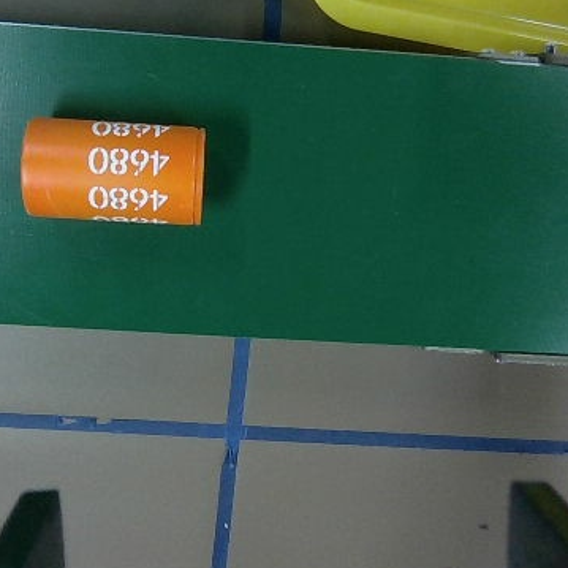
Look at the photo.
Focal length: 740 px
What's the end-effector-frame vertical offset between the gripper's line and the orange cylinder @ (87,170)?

0.069 metres up

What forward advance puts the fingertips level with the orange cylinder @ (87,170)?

Approx. 0.171 metres

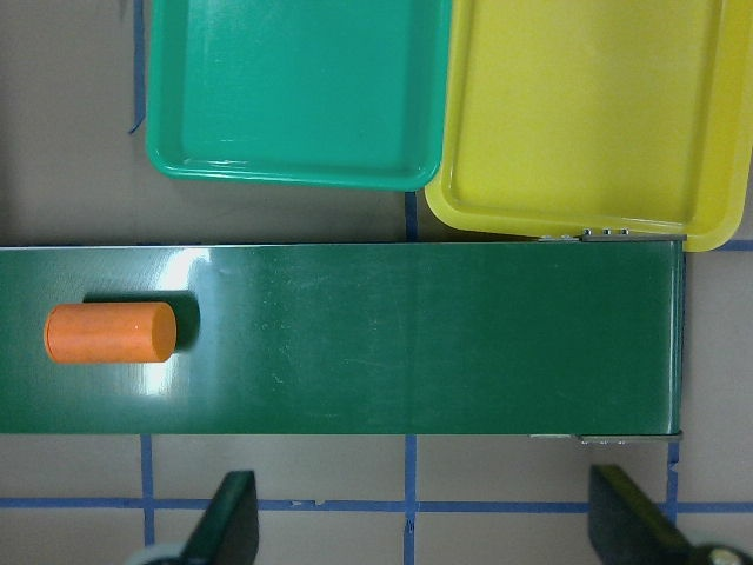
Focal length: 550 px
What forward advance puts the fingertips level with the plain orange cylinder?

Approx. 0.241 metres

